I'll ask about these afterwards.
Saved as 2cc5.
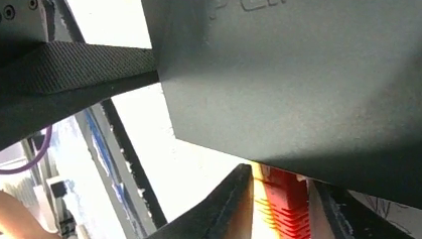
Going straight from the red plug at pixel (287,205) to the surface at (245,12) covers 6.5 centimeters.
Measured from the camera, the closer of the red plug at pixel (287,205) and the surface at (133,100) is the red plug at pixel (287,205).
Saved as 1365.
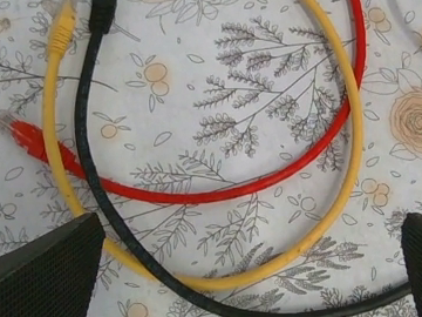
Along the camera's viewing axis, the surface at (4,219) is 27.3 centimeters out.
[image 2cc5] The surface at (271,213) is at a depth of 15.0 centimeters.
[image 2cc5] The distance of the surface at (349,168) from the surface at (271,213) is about 6.0 centimeters.
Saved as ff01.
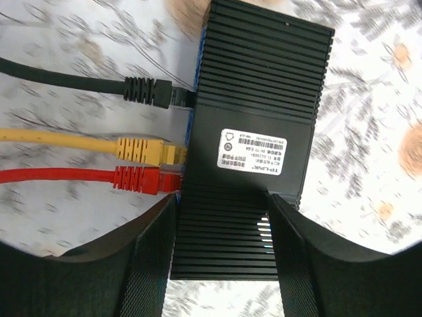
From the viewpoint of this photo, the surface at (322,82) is 14.3 centimeters away.
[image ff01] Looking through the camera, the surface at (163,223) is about 11.0 centimeters away.
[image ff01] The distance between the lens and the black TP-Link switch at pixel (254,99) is 13.9 centimeters.
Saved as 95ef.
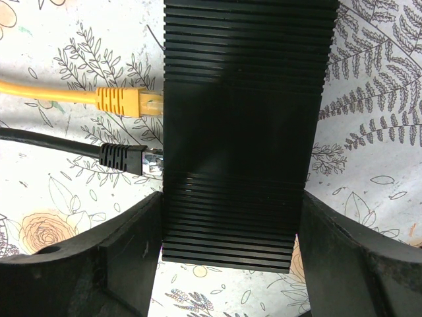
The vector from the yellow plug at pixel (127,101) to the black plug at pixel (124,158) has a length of 2.7 centimeters.
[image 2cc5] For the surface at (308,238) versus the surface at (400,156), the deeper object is the surface at (308,238).
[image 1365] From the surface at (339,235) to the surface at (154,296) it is 10.4 centimeters.
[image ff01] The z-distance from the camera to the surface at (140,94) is 14.3 centimeters.
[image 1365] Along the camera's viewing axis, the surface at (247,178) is 27.8 centimeters out.
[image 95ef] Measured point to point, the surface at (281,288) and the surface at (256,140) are 11.0 centimeters apart.
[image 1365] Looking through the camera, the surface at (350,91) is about 27.9 centimeters away.
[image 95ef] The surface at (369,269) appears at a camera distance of 6.3 centimeters.
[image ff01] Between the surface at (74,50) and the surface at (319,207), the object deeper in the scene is the surface at (319,207).
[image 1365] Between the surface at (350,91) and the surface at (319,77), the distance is 2.2 centimeters.
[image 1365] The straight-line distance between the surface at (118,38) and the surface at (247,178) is 10.9 centimeters.
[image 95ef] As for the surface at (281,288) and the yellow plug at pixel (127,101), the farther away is the surface at (281,288).
